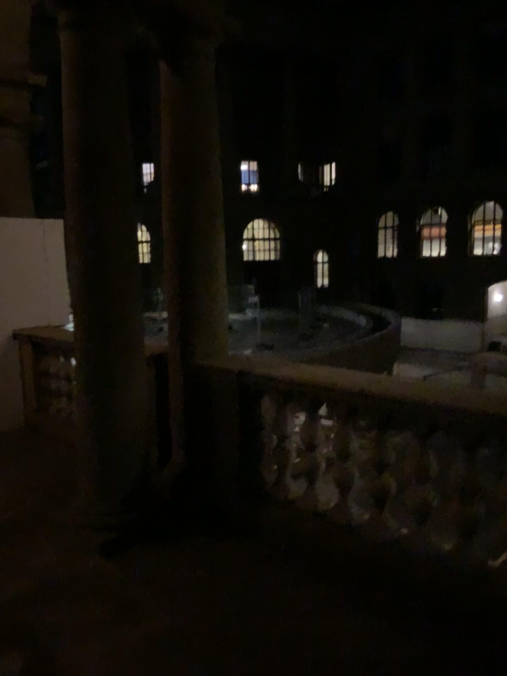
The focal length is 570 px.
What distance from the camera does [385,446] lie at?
9.20 ft

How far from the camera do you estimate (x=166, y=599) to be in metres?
2.69

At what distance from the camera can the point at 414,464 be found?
270 centimetres

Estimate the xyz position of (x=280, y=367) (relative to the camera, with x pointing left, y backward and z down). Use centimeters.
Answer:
(-16, -325, 21)

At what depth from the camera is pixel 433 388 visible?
2.54 metres

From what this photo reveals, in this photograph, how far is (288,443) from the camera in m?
3.24

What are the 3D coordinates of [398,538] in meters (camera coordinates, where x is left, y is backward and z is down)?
(-0.72, -2.78, 1.02)

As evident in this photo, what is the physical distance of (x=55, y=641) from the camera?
7.96 feet

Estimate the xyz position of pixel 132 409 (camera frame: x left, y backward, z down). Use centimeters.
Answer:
(71, -336, 47)

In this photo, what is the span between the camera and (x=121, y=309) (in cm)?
320

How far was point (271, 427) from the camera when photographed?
11.1 ft

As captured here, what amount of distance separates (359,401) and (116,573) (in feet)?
5.05

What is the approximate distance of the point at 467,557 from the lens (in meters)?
2.55

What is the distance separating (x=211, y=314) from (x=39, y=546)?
1.70 m
